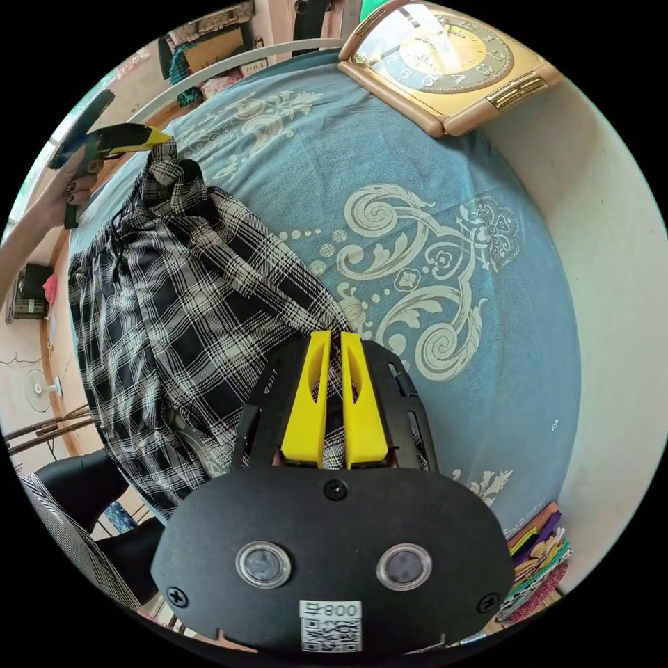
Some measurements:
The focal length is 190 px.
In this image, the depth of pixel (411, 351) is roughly 186 mm.
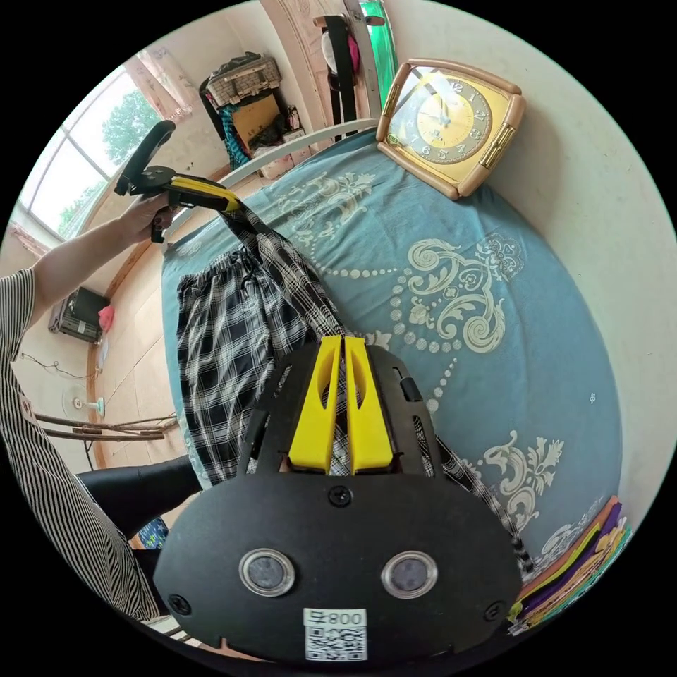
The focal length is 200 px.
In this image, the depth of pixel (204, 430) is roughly 291 mm.
